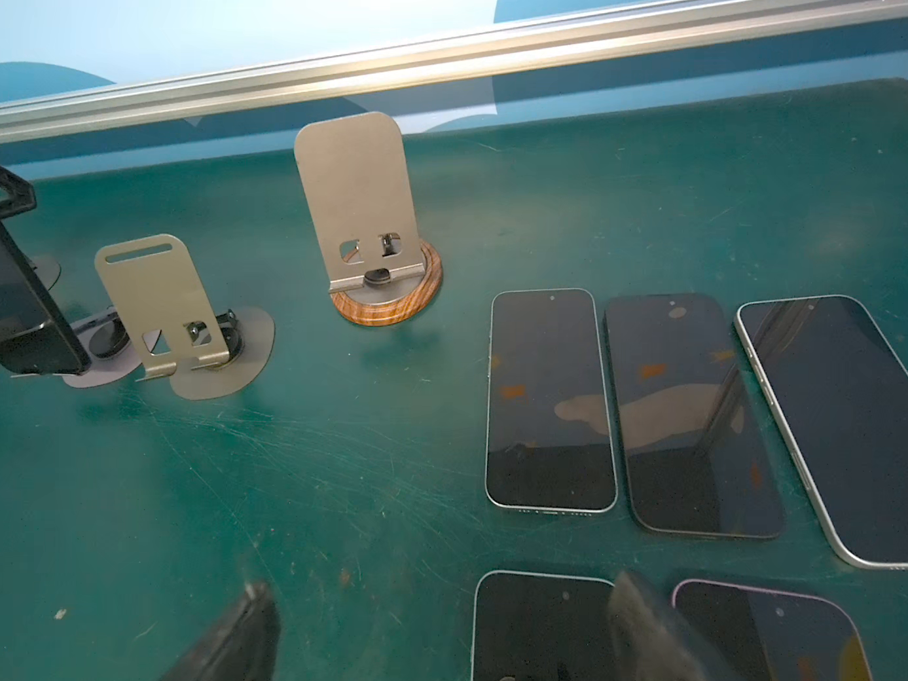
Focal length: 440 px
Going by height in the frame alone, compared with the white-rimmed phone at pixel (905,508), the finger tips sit lower.
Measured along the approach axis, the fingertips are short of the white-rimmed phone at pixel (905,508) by 9.1 centimetres.
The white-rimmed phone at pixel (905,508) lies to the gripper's right.
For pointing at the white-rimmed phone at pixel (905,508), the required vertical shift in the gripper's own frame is down.
